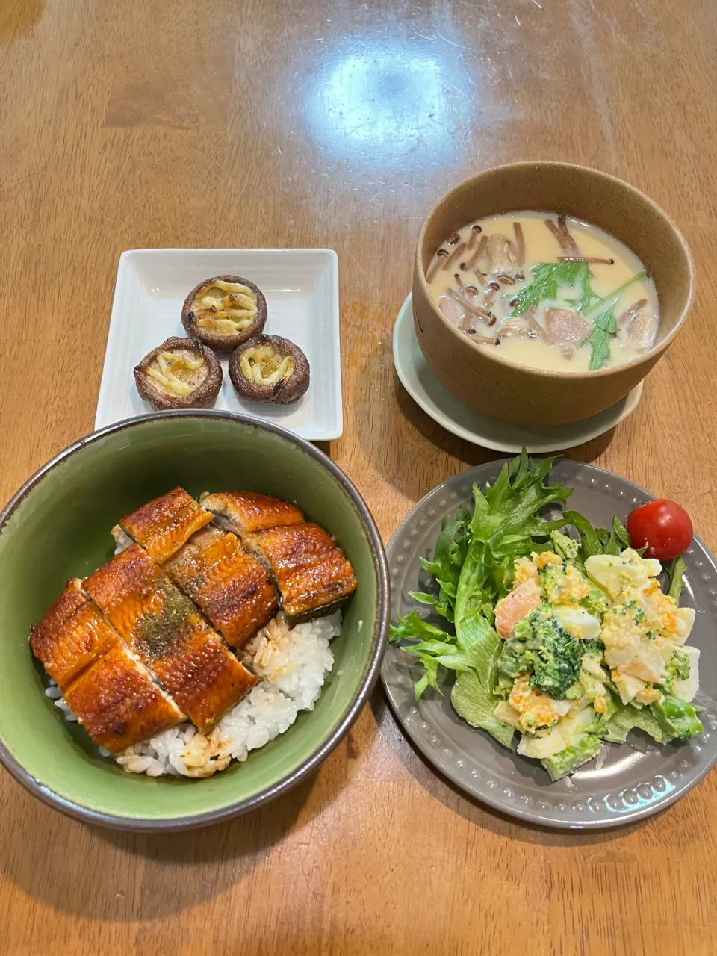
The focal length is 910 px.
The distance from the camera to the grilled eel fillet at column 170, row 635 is 405 mm.
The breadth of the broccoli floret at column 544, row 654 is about 38 mm.
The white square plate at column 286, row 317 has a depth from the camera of 558 mm.
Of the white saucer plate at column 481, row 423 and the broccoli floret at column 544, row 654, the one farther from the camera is the white saucer plate.
